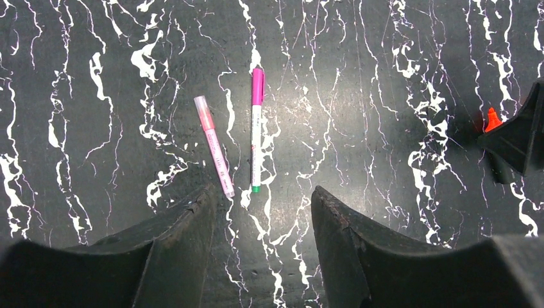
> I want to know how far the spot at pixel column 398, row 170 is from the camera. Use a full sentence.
From the lens, the spot at pixel column 398, row 170 is about 34.6 cm away.
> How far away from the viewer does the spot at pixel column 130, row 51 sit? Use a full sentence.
Seen from the camera, the spot at pixel column 130, row 51 lies at a depth of 31.0 cm.
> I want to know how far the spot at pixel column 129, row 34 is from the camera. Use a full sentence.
Seen from the camera, the spot at pixel column 129, row 34 lies at a depth of 30.9 cm.
